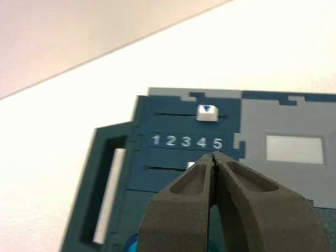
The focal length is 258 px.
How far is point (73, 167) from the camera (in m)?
0.341
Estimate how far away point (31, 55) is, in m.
0.372
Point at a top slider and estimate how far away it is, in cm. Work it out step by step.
Position in the image: (206, 113)
Edges: (196, 113), (218, 113)
Size in pixels = 218 − 196 = 22 px
Physical size ≈ 2.0 cm
Distance = focal length × physical size / size in pixels = 258 × 2.0 / 22 = 23.5 cm
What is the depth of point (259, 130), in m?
0.243
